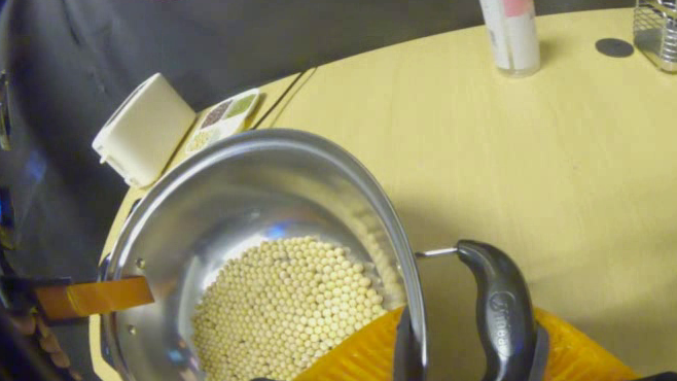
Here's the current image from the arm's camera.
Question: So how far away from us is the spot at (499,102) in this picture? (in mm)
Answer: 324 mm

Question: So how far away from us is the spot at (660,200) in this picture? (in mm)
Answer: 171 mm

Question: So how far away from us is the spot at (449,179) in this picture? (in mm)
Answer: 301 mm

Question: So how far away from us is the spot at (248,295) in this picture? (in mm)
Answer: 256 mm

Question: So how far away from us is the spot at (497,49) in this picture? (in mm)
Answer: 320 mm

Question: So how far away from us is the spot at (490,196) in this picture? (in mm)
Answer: 267 mm

